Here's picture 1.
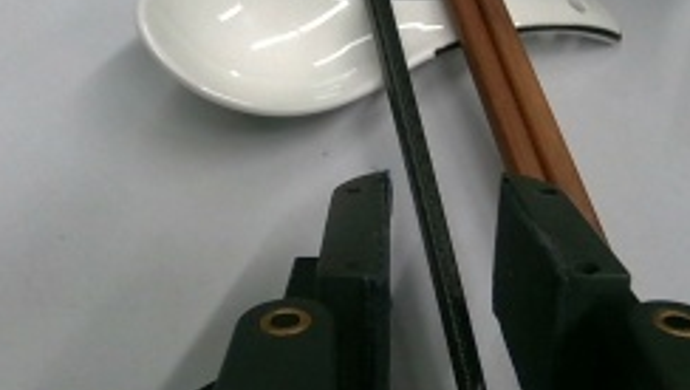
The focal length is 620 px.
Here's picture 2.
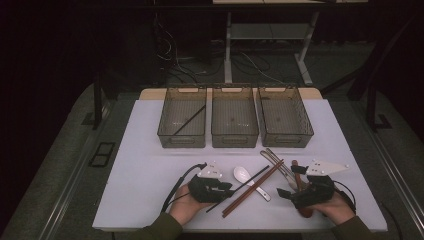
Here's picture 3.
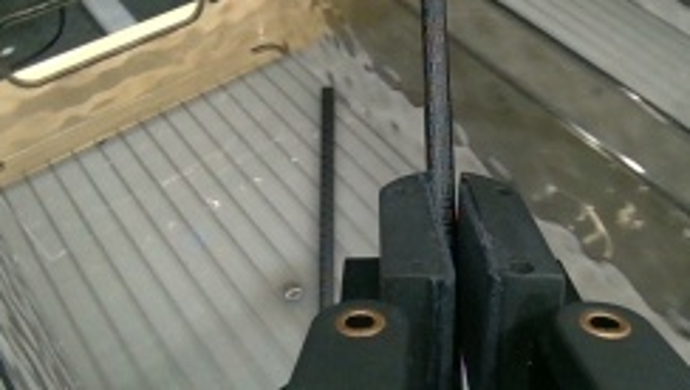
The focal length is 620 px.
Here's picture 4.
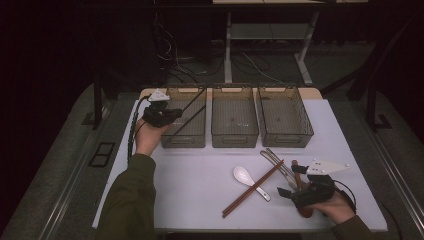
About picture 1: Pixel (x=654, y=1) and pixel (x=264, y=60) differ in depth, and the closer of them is pixel (x=264, y=60).
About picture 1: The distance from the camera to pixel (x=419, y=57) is 14.7 centimetres.
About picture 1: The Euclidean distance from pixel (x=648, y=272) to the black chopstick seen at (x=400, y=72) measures 7.4 centimetres.
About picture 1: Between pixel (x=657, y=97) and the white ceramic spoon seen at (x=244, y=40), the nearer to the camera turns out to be the white ceramic spoon seen at (x=244, y=40).
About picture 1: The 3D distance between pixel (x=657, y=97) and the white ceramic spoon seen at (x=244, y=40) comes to 11.4 centimetres.
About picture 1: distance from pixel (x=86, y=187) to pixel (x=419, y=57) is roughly 8.0 centimetres
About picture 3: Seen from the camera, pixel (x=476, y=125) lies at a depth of 21.2 centimetres.
